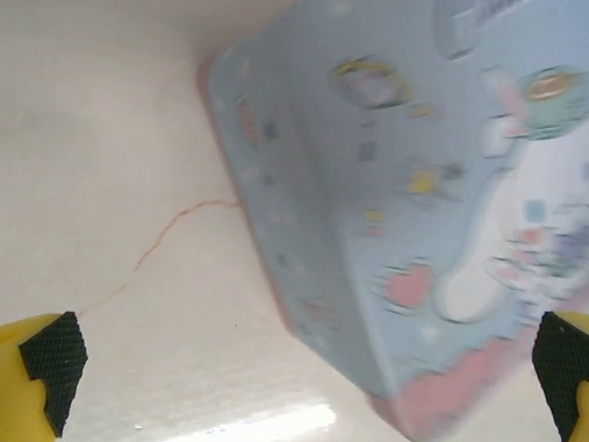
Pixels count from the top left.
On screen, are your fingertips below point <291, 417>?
no

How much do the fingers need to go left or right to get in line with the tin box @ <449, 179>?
right by 4.1 centimetres

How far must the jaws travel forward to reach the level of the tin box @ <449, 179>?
4.6 centimetres

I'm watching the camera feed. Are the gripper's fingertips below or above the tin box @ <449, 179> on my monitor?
below

